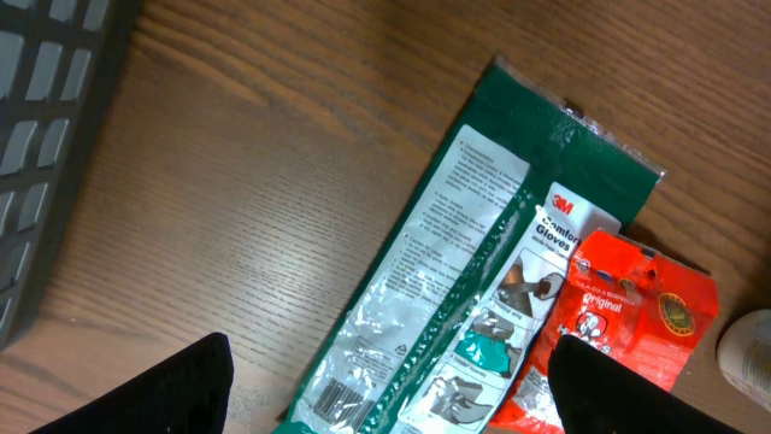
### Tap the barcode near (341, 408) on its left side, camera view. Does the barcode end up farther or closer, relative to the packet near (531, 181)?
closer

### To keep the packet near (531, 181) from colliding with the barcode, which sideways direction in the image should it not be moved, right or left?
left

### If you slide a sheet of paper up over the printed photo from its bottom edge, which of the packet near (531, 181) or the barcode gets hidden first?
the barcode

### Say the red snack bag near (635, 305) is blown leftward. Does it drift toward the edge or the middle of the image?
the middle

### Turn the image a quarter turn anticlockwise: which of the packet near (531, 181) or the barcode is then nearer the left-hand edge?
the packet

